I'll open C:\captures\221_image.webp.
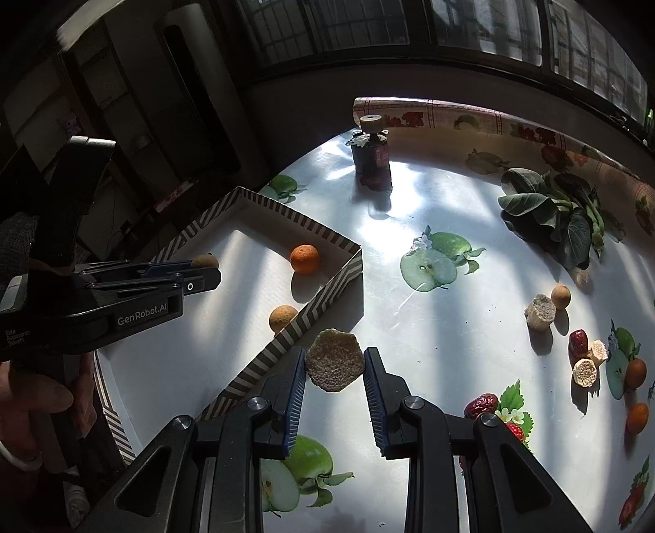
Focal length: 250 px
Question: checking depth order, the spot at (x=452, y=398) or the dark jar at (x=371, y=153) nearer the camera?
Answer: The spot at (x=452, y=398).

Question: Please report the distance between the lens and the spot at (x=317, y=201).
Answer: Roughly 34.7 cm.

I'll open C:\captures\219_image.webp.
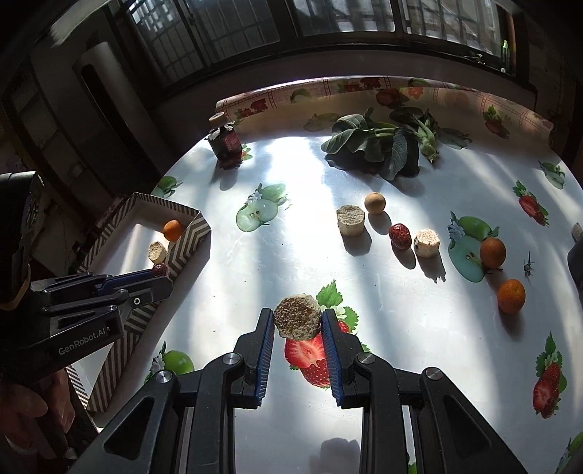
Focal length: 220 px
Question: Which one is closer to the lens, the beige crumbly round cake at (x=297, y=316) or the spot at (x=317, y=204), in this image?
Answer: The beige crumbly round cake at (x=297, y=316).

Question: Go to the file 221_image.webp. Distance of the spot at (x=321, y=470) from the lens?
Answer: Roughly 16.1 cm.

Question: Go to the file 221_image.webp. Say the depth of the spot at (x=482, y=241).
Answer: Roughly 24.6 cm.

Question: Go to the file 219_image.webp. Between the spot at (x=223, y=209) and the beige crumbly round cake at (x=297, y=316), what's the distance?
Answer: Roughly 24.7 cm.

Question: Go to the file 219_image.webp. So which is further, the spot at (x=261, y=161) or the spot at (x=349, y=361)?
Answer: The spot at (x=261, y=161).

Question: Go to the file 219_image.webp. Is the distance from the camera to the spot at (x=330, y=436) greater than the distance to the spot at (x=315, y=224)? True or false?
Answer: False.

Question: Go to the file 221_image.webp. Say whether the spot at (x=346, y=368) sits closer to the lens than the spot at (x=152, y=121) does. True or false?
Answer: True.

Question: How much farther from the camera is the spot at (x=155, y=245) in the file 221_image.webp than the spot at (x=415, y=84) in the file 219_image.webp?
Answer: 105.2 cm.

